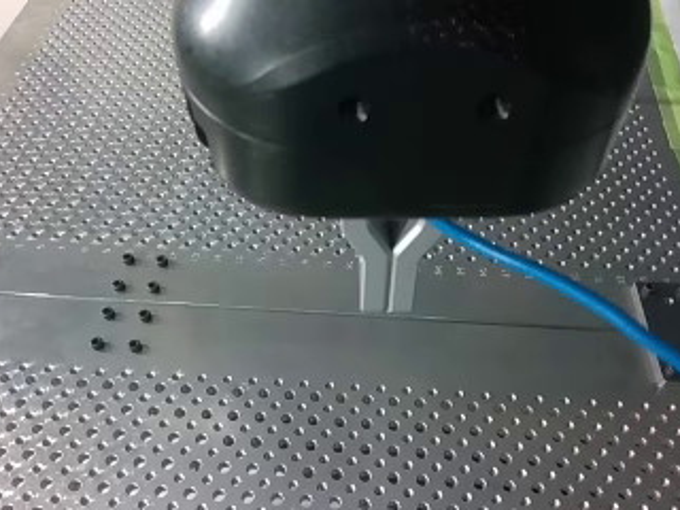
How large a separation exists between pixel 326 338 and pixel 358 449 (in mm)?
98

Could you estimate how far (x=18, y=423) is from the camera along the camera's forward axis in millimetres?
472

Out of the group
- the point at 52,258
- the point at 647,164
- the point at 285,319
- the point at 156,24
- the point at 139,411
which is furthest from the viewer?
the point at 156,24

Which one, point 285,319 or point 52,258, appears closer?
point 285,319

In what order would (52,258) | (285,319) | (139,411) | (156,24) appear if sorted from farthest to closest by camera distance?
1. (156,24)
2. (52,258)
3. (285,319)
4. (139,411)

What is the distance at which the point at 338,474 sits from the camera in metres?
0.45

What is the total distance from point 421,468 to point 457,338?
11.7 centimetres

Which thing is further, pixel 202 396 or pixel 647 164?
pixel 647 164

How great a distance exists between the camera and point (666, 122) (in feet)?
2.37

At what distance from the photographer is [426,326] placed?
0.54 metres

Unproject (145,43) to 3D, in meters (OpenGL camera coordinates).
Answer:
(-0.241, 0.262, -0.811)

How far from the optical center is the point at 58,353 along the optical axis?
0.51 m

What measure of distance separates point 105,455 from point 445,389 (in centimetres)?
25.5

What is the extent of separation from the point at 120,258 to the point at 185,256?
2.30 inches

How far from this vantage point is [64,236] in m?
0.59

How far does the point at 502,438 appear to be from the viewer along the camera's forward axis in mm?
471

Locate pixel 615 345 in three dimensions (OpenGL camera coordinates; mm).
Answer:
(224, -74, -527)

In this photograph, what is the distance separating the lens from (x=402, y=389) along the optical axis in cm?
49.6

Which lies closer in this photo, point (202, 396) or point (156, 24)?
point (202, 396)

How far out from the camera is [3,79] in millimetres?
756

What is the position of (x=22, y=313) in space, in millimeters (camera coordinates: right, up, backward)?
(-264, -49, -537)

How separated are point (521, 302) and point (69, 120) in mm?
512

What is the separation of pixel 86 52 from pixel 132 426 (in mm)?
518
